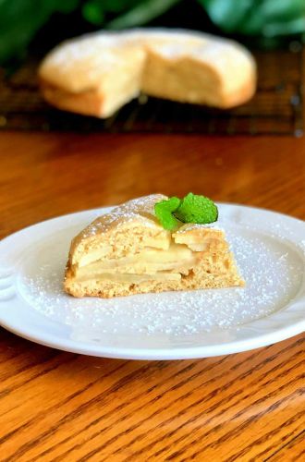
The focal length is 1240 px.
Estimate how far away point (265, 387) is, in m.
0.700
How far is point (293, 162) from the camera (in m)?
1.123
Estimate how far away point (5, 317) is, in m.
0.727
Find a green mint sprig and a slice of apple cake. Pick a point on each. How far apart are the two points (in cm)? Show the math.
Green mint sprig: pixel (186, 211), depth ≈ 79.8 cm
Slice of apple cake: pixel (148, 255), depth ≈ 79.6 cm
Gap across the image ≈ 3.7 cm
Depth gap = 79.8 - 79.6 = 0.2 cm
Distance = √(gap across the image² + depth gap²) = √(3.7² + 0.2²) = 3.7 cm
